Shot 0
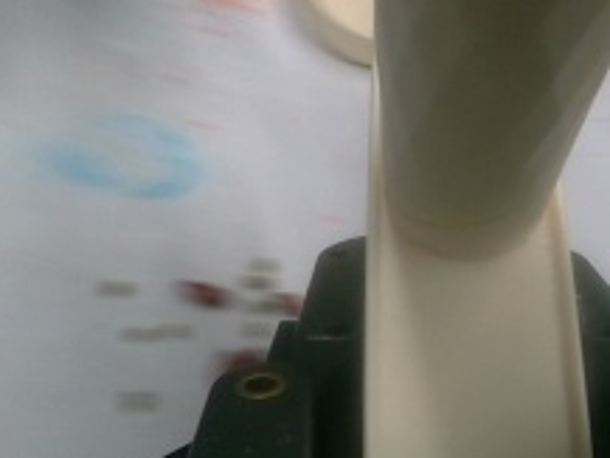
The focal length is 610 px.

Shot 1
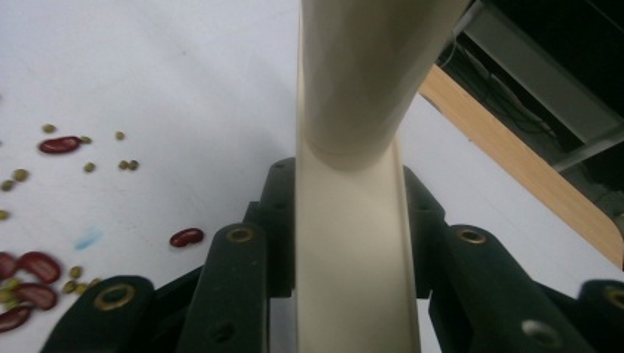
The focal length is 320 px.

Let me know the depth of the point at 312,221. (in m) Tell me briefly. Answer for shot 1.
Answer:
About 0.080 m from the camera.
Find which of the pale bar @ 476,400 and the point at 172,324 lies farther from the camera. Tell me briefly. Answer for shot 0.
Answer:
The point at 172,324 is the farther one.
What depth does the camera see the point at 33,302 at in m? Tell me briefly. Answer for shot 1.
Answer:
It's roughly 0.130 m from the lens.
